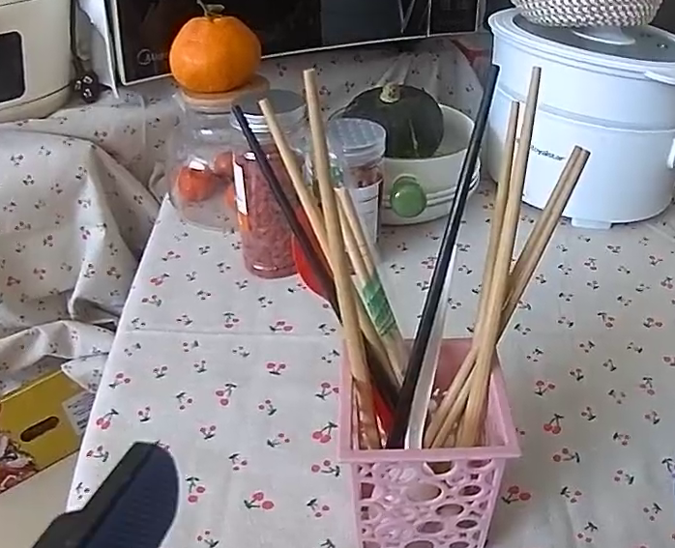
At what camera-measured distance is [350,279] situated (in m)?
0.277

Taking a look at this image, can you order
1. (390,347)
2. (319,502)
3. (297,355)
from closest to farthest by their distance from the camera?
(390,347) → (319,502) → (297,355)

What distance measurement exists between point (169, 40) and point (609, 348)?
0.509m

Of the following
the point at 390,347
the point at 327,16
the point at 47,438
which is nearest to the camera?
the point at 390,347

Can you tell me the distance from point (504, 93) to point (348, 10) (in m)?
0.218

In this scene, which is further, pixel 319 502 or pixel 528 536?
pixel 319 502

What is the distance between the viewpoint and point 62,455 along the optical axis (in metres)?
0.709

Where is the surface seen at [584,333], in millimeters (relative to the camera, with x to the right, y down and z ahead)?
(192, 47, 435)

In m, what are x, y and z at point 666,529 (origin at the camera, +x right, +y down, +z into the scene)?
(0.189, 0.152, 0.287)

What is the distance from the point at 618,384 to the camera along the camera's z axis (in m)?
0.390

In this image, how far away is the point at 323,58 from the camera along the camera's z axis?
0.697m

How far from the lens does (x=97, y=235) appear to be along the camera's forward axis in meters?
0.622

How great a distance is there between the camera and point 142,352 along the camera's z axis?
16.88 inches

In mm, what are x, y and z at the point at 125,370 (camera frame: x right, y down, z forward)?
(-157, 69, 413)

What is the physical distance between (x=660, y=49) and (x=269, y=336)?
46.2 cm

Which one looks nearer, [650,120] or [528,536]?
[528,536]

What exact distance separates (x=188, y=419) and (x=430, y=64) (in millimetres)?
590

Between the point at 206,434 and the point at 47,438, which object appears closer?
the point at 206,434

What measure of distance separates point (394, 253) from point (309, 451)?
221 mm

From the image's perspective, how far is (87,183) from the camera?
23.36 inches

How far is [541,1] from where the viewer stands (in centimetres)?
50.0

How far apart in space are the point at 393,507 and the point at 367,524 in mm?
19

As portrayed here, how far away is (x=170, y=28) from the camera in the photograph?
56.1 centimetres
